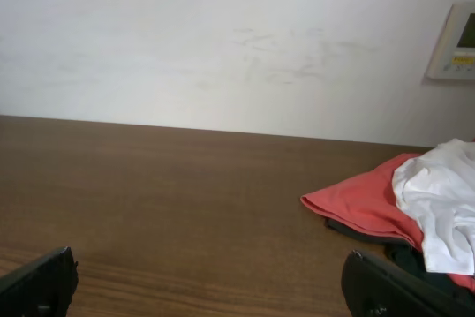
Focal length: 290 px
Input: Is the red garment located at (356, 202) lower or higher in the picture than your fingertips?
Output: Higher
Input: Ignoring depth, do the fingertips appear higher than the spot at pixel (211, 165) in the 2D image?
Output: No
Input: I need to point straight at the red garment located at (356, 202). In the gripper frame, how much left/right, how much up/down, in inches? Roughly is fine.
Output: Right by 8 in; down by 6 in
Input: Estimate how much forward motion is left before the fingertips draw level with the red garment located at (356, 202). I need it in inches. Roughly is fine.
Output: 10 in
